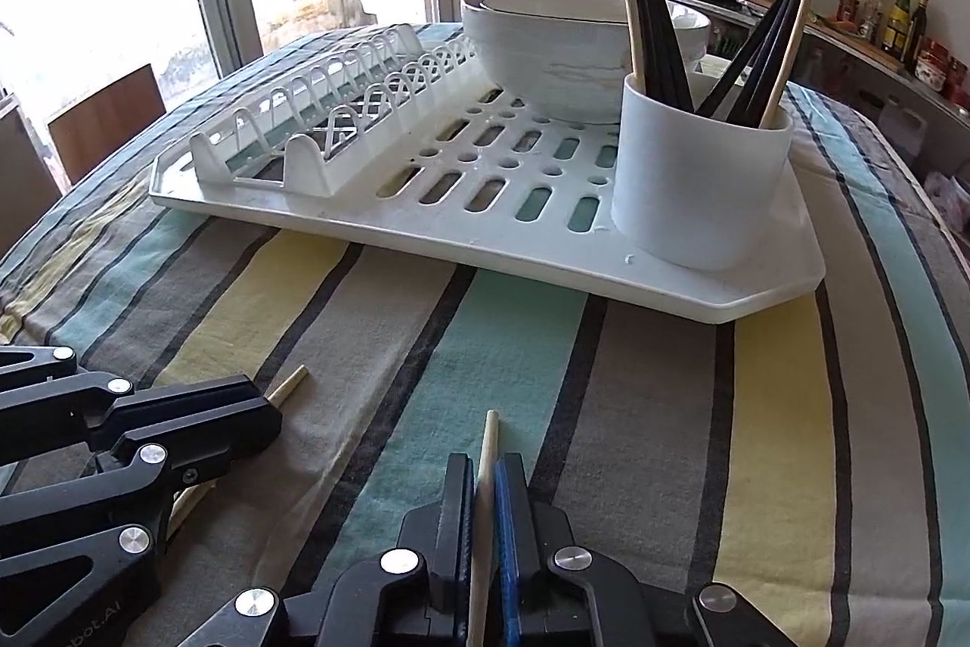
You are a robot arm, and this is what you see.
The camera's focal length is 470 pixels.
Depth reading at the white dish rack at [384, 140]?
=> The camera is 0.236 meters from the white dish rack at [384, 140].
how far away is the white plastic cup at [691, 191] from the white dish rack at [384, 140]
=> Somewhere around 0.169 meters.
